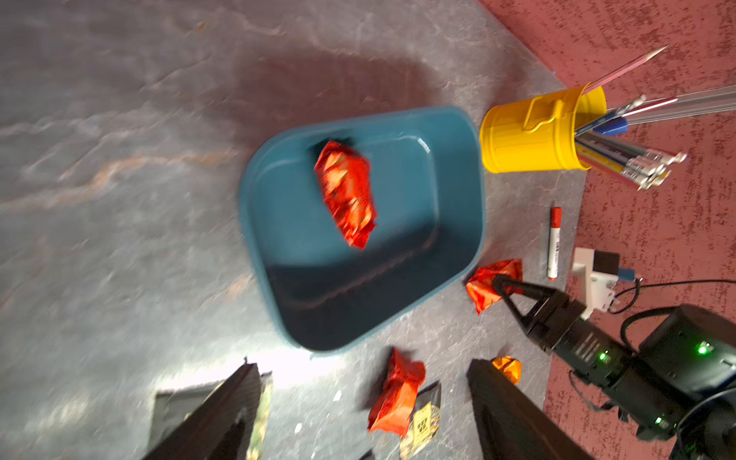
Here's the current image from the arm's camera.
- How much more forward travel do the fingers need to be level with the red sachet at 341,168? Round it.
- 0.15 metres
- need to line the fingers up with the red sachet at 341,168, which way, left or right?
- left
